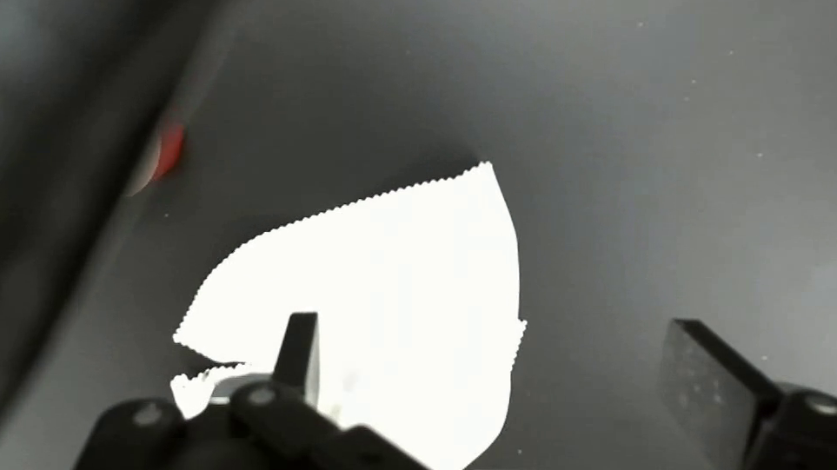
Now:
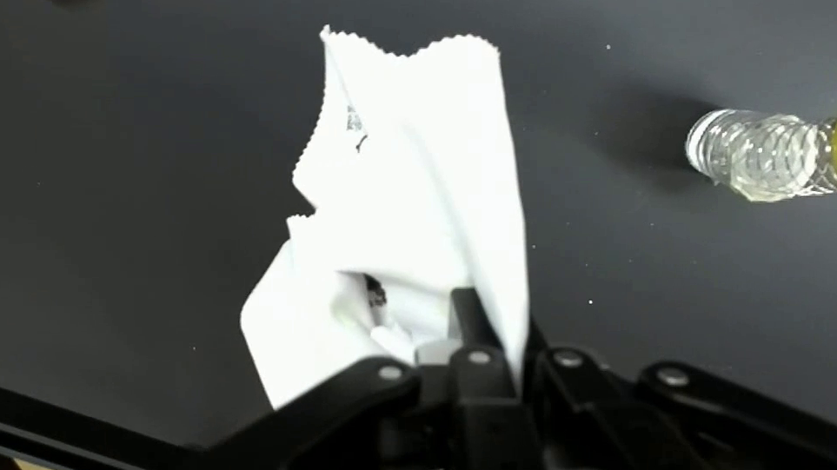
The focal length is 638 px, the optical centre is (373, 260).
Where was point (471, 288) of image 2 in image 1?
moved
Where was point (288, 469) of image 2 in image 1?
on the gripper
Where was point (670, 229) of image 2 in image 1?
out of view
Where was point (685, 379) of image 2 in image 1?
on the gripper
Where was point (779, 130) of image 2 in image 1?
out of view
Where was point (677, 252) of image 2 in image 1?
out of view
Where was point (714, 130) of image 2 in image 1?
out of view
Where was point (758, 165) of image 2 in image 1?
out of view
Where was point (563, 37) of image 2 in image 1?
out of view
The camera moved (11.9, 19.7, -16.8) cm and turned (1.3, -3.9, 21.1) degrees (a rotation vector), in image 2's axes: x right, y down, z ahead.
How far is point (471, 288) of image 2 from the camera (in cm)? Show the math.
Match in image 1: it moved, so can't triangulate
Depth by eye ≈ 16.6 cm
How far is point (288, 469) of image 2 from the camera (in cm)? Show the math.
Match in image 1: it moves with the camera, so can't triangulate
Depth by eye ≈ 9.4 cm
